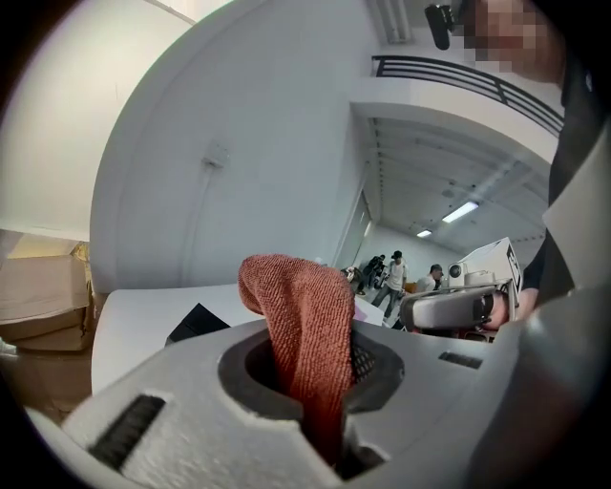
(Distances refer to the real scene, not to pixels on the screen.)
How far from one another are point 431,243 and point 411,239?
2.217ft

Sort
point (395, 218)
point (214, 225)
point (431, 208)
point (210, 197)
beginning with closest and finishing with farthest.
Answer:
point (210, 197) → point (214, 225) → point (431, 208) → point (395, 218)

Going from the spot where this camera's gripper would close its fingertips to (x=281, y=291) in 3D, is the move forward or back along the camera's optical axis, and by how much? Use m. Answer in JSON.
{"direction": "back", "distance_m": 0.024}

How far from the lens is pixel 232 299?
0.477 m

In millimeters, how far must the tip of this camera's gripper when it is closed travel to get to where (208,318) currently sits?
283

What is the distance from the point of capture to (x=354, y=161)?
149.6 centimetres

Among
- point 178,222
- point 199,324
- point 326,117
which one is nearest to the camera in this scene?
point 199,324

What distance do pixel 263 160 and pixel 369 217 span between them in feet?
13.451

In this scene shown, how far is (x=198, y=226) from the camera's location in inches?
18.83

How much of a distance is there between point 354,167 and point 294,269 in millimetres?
1832

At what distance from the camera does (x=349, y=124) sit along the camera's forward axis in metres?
1.103

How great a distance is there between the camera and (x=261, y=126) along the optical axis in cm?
51.5

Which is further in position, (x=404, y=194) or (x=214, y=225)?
(x=404, y=194)

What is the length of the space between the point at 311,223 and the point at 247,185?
0.675m

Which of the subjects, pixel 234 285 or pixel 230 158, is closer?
pixel 230 158

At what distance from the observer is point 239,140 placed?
47.5 cm

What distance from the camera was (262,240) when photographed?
791 mm

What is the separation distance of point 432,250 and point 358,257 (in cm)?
248.7

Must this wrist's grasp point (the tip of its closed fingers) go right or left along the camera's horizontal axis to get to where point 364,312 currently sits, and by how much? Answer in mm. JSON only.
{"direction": "right", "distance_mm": 310}

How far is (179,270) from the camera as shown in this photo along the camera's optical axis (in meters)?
0.454

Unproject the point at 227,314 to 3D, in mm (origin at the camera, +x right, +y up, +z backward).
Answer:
(-244, -221, -394)

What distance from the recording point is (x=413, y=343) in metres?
0.053

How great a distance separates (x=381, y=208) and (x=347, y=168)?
10.234ft

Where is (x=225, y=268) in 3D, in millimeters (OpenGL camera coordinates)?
(-390, -120, -648)

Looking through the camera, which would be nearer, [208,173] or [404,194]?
[208,173]

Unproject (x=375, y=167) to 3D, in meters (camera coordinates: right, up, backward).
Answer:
(1.176, 1.290, -2.108)

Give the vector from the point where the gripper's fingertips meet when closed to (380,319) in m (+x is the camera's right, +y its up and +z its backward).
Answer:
(0.398, -0.354, -0.567)
